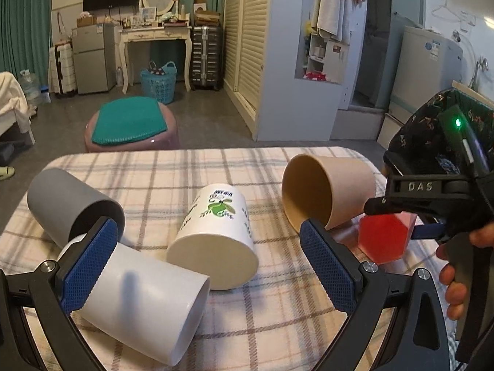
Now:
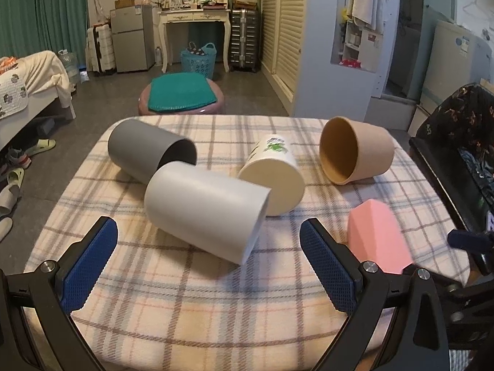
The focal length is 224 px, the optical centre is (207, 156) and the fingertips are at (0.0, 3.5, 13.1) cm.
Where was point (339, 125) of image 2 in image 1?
[306, 164]
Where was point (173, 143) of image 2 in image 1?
[89, 205]
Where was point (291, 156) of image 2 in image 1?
[239, 217]
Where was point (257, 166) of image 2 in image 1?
[189, 241]
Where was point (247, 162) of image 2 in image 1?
[180, 232]
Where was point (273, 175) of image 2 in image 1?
[214, 250]
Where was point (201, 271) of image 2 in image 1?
[133, 361]
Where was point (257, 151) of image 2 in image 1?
[193, 214]
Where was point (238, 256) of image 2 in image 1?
[167, 360]
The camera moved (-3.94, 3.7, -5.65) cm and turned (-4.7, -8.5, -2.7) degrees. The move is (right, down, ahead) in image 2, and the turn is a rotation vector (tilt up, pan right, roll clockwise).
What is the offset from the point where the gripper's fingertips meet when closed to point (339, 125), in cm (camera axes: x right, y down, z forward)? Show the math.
Same point in image 1: (306, 164)
Lens distortion: too large to triangulate
Depth by eye ≈ 26.3 cm
Right of the camera ≈ 17.8 cm
Down from the camera ≈ -4.1 cm
From the fingertips = (right, down, depth) − fingertips = (17.8, -4.1, 26.3) − (0.0, 3.5, 13.1) = (17.8, -7.6, 13.2) cm
Is that point where the fingertips would close? no
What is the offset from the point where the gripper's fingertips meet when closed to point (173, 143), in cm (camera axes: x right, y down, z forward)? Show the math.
Same point in image 1: (89, 205)
Lens distortion: too large to triangulate
Depth by eye ≈ 24.2 cm
Right of the camera = (x − centre x) × depth / focal length = (173 − 207) × 24.2 / 224 = -3.7 cm
Down from the camera = (y − centre y) × depth / focal length = (143 − 156) × 24.2 / 224 = -1.4 cm
From the fingertips = (right, down, depth) − fingertips = (-3.7, -1.4, 24.2) − (0.0, 3.5, 13.1) = (-3.7, -4.9, 11.1) cm
Is that point where the fingertips would close? no
